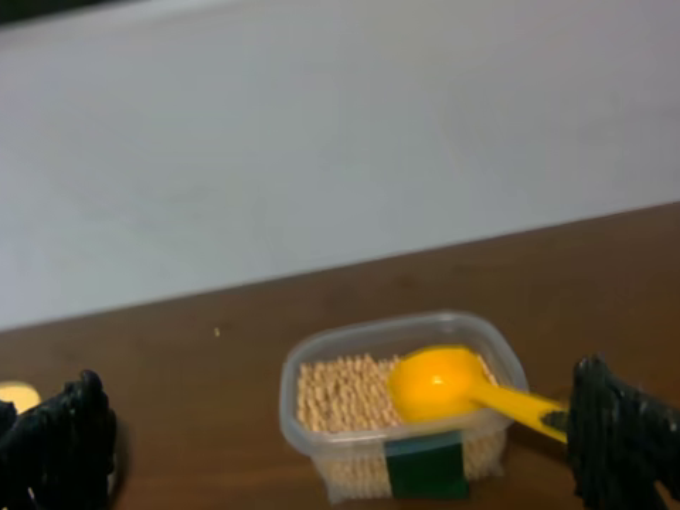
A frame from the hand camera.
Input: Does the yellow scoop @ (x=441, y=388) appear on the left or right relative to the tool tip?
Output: right
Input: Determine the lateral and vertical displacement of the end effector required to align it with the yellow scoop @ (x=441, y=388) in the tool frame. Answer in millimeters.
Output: 72 mm right; 133 mm down
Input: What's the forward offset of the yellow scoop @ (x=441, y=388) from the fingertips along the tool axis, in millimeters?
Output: about 163 mm
